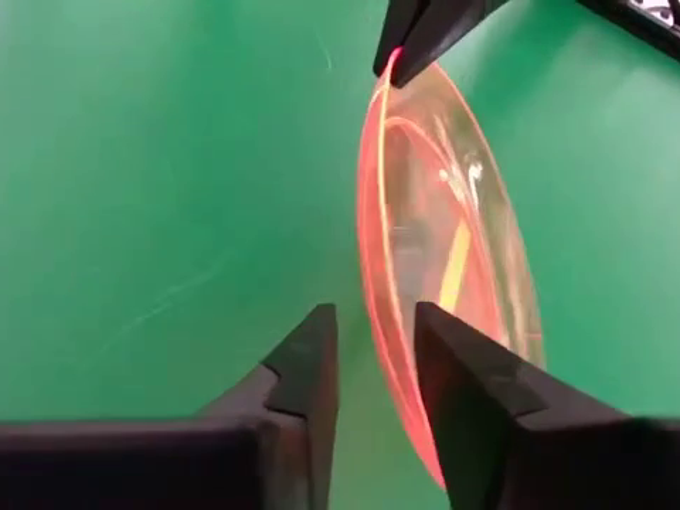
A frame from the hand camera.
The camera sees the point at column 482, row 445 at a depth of 6.9 centimeters.
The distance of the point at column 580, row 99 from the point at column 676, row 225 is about 12.3 centimeters.
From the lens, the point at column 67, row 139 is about 21.2 centimeters away.
